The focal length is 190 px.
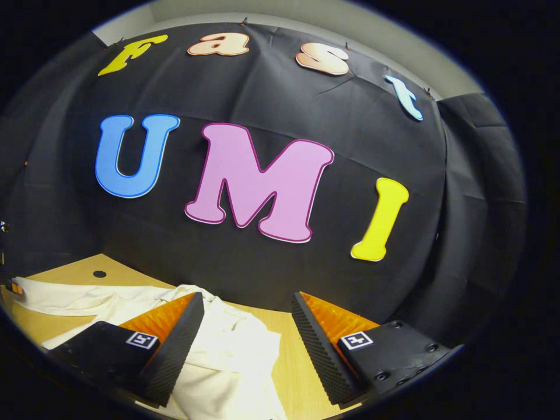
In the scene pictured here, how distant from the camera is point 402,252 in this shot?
58.2cm

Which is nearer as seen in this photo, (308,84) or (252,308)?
(308,84)

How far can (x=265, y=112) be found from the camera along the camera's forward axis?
441 millimetres

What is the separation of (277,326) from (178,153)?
651mm

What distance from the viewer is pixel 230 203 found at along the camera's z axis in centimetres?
45.8

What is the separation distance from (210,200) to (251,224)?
125mm

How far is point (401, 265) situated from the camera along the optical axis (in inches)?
23.33

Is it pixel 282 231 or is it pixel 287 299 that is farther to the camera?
pixel 287 299

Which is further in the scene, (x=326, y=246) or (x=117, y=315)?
(x=326, y=246)

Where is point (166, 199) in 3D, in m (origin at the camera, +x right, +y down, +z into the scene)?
(-0.307, -0.036, 0.439)

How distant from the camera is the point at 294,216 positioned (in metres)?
0.484

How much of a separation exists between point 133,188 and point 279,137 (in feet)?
1.467

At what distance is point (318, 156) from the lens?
47.0 cm

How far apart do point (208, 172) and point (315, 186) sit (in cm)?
27.9

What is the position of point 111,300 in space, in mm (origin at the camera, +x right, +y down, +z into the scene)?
(-432, 278, 277)

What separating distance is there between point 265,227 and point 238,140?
0.263 m

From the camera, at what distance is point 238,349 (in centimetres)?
30.4

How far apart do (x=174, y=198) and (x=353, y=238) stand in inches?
20.97

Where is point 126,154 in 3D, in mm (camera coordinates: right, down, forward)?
(-444, -198, 390)

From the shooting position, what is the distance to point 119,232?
455mm

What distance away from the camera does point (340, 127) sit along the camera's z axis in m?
0.480
